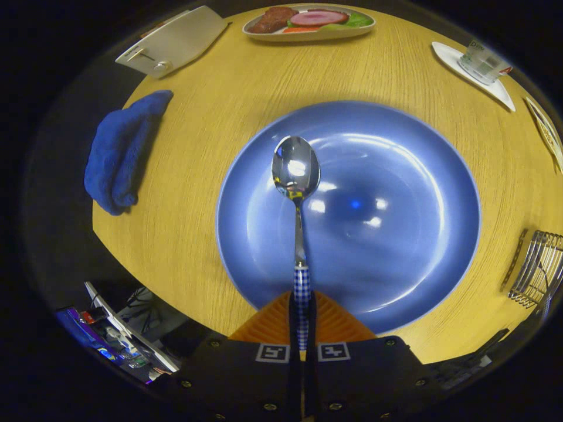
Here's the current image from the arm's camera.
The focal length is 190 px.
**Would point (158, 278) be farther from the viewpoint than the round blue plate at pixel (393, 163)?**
yes

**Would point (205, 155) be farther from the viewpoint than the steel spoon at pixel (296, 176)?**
yes

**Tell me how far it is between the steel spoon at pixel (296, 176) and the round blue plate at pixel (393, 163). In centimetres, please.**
7.8 cm

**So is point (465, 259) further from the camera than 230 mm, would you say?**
no

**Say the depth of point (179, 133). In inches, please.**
7.7 in

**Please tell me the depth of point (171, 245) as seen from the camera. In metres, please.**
0.200 m

